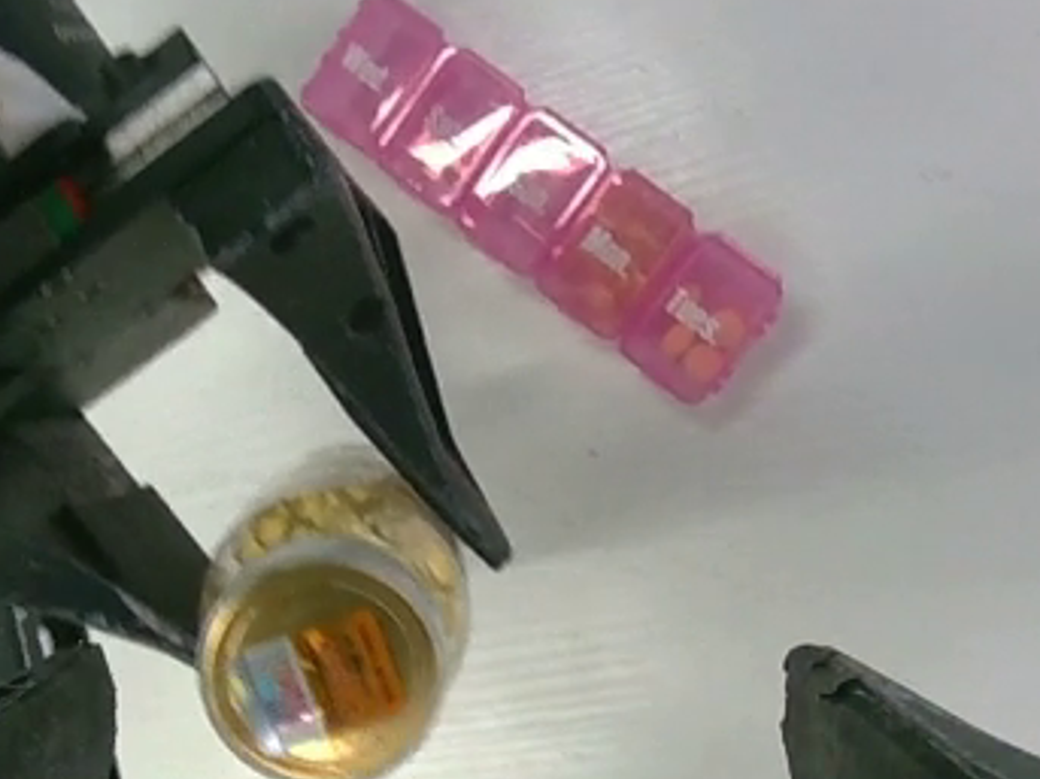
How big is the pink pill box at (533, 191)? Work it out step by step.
Actual span: about 14.2 cm
Edge pixels: (335, 41), (748, 354)
Apparent span = sqrt((748 - 335)^2 + (354 - 41)^2) = 518 px
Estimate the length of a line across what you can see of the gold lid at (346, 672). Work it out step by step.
Actual span: about 3.8 cm
Edge pixels: (201, 672), (441, 672)
Apparent span = 441 - 201 = 240 px
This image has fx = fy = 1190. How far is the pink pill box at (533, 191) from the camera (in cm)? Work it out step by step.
Distance = focal length * actual span / apparent span = 1190 * 14.2 / 518 = 32.6 cm
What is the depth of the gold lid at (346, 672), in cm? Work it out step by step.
Distance = focal length * actual span / apparent span = 1190 * 3.8 / 240 = 18.8 cm
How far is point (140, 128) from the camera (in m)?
0.162
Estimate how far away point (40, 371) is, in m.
0.206
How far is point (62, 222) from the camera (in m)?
0.162
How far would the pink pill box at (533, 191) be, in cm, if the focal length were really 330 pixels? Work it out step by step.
Distance = focal length * actual span / apparent span = 330 * 14.2 / 518 = 9.0 cm
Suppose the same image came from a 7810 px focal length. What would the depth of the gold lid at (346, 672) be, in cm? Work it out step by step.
Distance = focal length * actual span / apparent span = 7810 * 3.8 / 240 = 123.7 cm
